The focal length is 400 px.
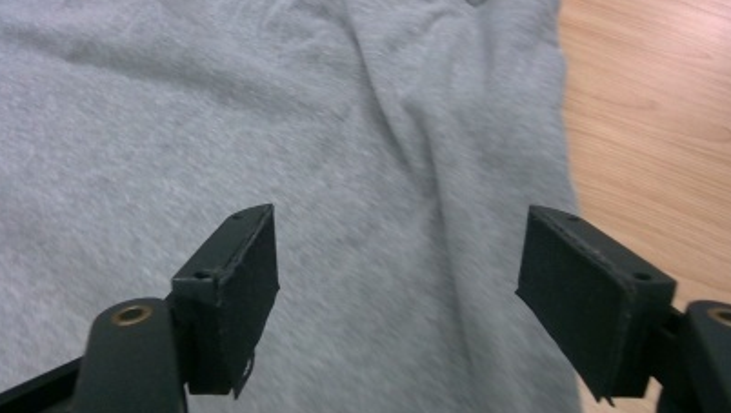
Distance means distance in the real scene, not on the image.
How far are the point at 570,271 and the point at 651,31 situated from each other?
0.26 metres

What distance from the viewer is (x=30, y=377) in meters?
0.14

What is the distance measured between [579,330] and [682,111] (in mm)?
214

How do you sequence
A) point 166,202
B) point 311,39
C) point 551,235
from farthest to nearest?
point 311,39
point 166,202
point 551,235

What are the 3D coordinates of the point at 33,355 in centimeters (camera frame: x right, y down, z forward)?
(-12.1, 5.4, 14.3)

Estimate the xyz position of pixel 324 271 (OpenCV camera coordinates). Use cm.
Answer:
(-1.7, 2.7, 16.4)

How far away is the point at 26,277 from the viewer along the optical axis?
15.7 cm

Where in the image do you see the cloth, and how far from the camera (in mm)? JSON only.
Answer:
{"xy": [253, 104], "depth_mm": 209}

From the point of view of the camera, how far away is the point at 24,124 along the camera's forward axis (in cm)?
19.4

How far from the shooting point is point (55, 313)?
150 millimetres

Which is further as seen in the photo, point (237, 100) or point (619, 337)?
point (237, 100)

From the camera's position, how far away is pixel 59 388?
0.06 meters

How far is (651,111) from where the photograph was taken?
0.726ft

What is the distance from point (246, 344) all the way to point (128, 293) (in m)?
0.10

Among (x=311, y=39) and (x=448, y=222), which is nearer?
(x=448, y=222)

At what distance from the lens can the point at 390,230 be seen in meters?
0.17

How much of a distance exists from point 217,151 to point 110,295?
78 mm

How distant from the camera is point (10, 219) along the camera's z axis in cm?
16.9
